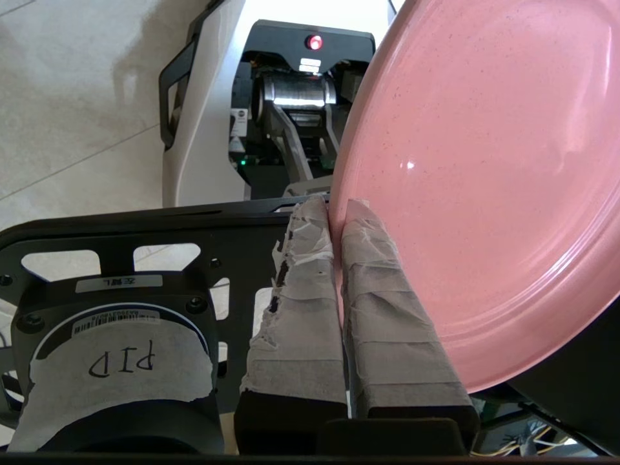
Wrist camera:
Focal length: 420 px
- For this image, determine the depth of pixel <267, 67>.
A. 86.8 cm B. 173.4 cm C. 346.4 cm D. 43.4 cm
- A.
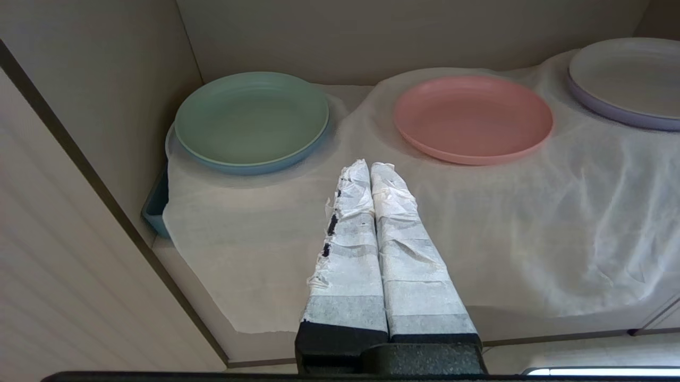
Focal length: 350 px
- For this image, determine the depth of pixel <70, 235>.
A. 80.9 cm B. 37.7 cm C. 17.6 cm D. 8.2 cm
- B.
